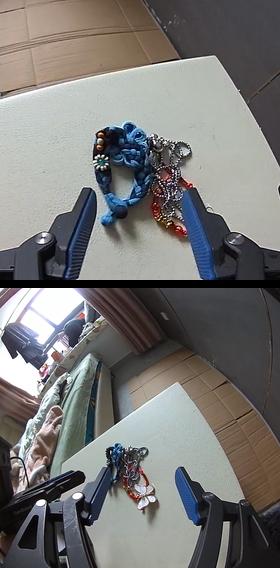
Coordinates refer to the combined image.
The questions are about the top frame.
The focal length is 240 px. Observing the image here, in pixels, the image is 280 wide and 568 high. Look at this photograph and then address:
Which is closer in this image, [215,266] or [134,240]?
[215,266]

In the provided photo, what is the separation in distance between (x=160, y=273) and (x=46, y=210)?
0.108m

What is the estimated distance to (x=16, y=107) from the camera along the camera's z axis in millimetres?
196

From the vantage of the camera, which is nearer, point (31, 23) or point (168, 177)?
point (168, 177)

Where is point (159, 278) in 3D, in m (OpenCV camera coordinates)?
(0.017, 0.117, 0.173)

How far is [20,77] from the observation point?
0.690m

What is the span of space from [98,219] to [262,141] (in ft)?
0.670

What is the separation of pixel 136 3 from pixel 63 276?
1.161 m

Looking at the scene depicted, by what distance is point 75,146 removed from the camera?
0.199 m

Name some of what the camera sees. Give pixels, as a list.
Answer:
- silver ball chain [170, 173]
- blue braided bracelet [132, 161]
- red beaded string [155, 208]

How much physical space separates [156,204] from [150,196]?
1.0 cm

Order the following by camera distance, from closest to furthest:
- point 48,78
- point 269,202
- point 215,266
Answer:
point 215,266 < point 269,202 < point 48,78

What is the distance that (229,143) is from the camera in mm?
242

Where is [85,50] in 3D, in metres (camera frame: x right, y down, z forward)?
(-0.198, -0.325, 0.797)

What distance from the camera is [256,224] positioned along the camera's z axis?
8.37 inches

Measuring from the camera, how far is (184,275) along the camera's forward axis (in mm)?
178

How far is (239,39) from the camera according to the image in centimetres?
61.4

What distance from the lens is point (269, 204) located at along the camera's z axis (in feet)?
0.737
